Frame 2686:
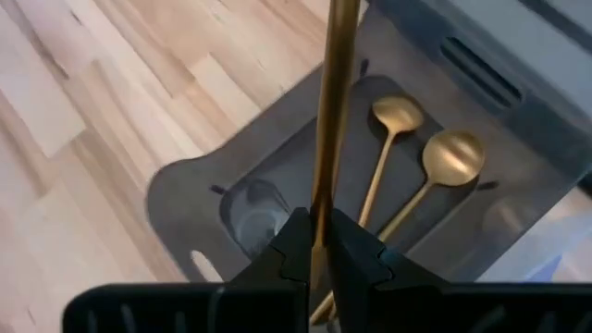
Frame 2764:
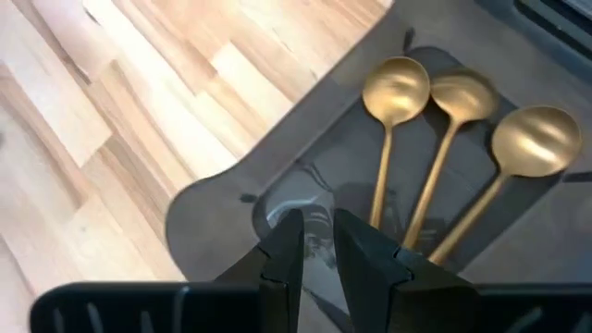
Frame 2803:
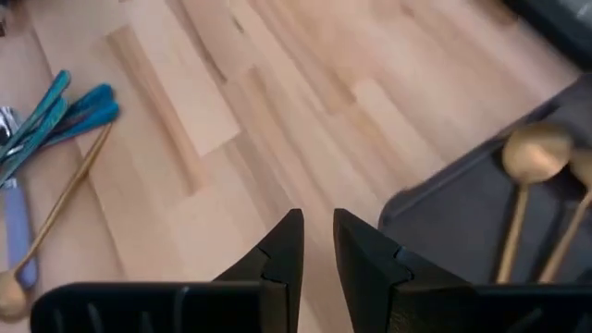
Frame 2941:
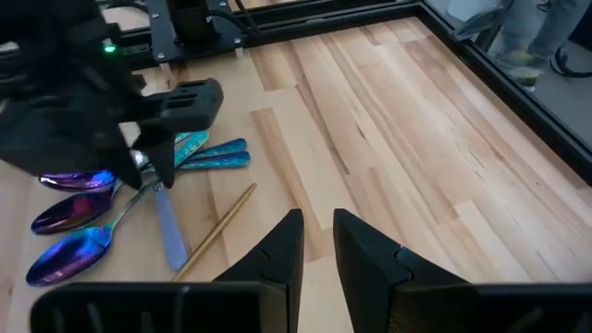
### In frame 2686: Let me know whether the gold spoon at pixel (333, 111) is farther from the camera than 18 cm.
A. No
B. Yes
A.

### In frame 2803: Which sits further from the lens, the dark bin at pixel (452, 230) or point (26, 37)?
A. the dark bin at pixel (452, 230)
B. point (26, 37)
B.

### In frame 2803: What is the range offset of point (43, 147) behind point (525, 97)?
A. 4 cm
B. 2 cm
A.

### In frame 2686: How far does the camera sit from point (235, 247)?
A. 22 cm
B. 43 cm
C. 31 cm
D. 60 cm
A.

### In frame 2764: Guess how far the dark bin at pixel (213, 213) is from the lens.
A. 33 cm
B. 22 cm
B.

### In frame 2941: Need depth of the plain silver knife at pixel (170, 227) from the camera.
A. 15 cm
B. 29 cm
B.

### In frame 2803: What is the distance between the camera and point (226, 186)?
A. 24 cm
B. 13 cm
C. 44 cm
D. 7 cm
A.

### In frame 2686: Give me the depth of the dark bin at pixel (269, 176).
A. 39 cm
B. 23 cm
B.

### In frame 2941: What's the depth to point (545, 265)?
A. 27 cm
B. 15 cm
A.

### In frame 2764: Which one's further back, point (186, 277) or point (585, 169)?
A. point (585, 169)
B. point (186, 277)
B.

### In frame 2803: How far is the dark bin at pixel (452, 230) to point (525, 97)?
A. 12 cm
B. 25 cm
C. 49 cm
A.

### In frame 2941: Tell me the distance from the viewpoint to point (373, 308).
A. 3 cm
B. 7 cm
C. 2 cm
B.

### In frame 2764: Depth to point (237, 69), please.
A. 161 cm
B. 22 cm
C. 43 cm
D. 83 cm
B.

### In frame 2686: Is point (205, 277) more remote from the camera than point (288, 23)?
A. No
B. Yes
A.

